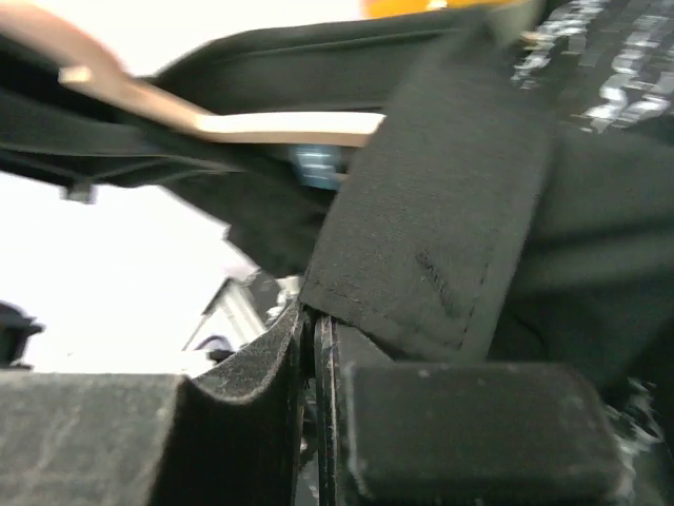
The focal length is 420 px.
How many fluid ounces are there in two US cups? 16 fluid ounces
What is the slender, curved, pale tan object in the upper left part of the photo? A clothes hanger
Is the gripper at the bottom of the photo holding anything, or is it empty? Holding dark fabric
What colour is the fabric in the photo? The fabric is black.
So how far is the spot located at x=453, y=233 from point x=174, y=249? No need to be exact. 0.69 metres.
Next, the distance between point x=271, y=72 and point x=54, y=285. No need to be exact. 0.66 metres.
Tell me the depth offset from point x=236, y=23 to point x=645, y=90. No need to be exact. -0.18 metres.
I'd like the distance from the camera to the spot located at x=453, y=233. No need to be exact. 0.15 metres.
